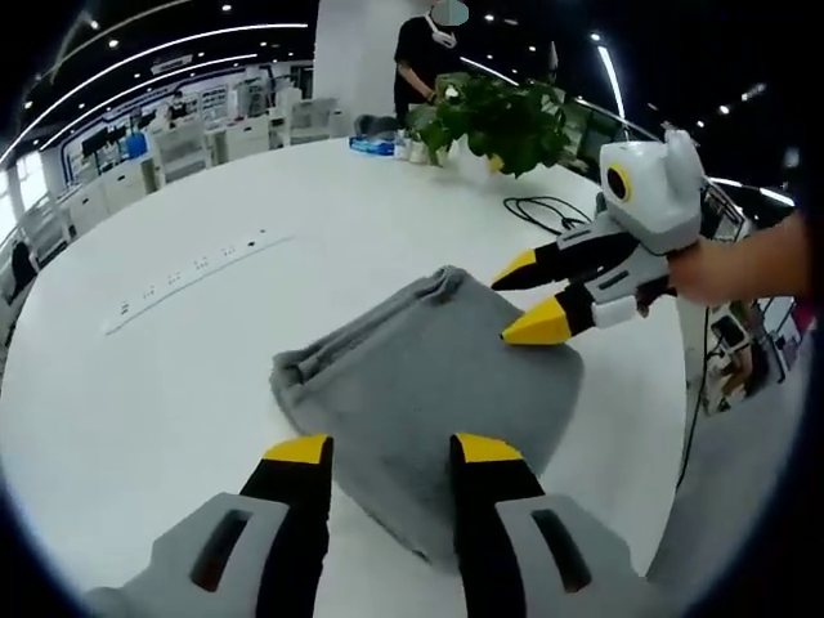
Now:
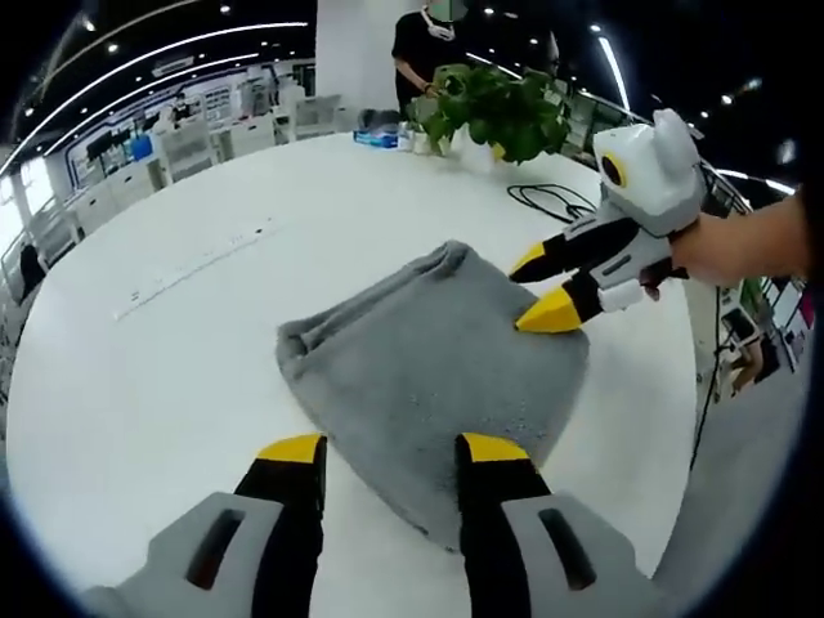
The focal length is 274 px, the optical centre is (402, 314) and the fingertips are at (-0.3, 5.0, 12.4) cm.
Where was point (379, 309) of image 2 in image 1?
[377, 335]
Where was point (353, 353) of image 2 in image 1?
[351, 381]
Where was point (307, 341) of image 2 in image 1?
[304, 370]
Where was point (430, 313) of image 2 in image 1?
[428, 337]
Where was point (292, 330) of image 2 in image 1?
[289, 360]
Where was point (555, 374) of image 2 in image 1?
[549, 392]
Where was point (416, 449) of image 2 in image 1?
[413, 473]
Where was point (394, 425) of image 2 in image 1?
[391, 450]
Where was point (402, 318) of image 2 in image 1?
[400, 344]
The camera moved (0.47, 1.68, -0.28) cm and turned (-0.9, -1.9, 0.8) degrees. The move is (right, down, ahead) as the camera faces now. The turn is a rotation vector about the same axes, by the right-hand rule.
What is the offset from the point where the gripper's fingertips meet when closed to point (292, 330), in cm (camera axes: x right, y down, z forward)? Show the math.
Same point in image 1: (289, 360)
Lens distortion: too large to triangulate
Depth ≈ 17.2 cm
Right of the camera ≈ -7.3 cm
Down from the camera ≈ 1.1 cm
From the fingertips = (right, down, depth) − fingertips = (-7.3, 1.1, 17.2) − (-0.3, 5.0, 12.4) = (-7.0, -3.9, 4.8) cm
Between the fingers? no
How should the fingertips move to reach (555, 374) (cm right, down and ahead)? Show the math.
Same point in image 1: (549, 392)
Lens distortion: too large to triangulate
Depth ≈ 16.3 cm
Right of the camera ≈ 10.4 cm
Down from the camera ≈ 4.1 cm
From the fingertips = (right, down, depth) − fingertips = (10.4, 4.1, 16.3) − (-0.3, 5.0, 12.4) = (10.7, -0.9, 3.9) cm
Between the fingers? no
